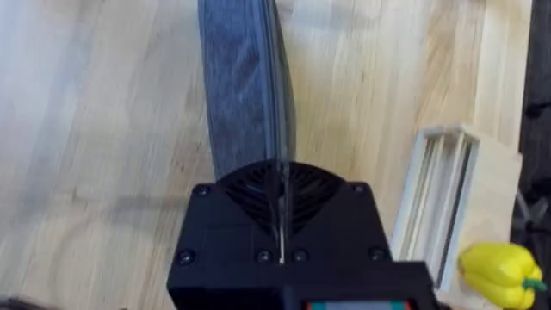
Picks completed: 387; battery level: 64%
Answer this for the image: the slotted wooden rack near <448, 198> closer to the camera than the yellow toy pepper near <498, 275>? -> no
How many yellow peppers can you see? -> Just one
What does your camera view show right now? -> A black gripper reaches over a light wooden tabletop toward a long dark grey-blue item, with a slotted wooden object and a yellow toy pepper with a green stem to the right.
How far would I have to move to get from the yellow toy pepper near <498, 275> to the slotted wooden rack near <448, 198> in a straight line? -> About 8.1cm apart.
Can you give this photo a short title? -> Gripper above a wooden table
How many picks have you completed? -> I have completed 387 picks.
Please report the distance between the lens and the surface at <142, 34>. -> The camera is 31.0cm from the surface at <142, 34>.
